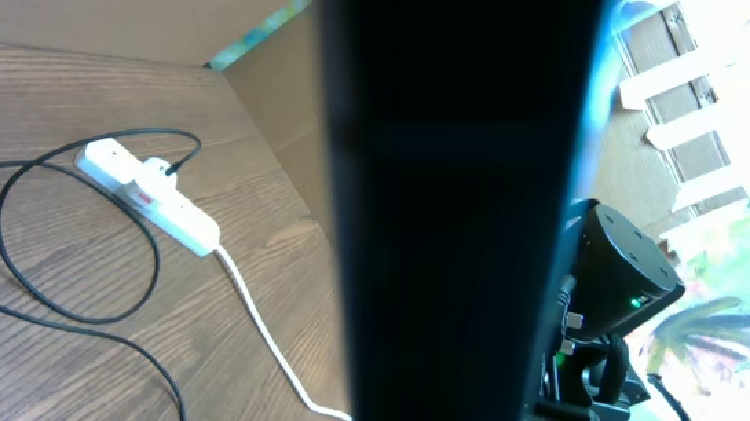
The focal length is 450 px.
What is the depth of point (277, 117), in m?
1.03
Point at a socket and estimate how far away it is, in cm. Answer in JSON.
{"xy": [139, 183], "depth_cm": 55.7}
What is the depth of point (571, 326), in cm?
23.9
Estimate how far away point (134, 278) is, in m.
0.55
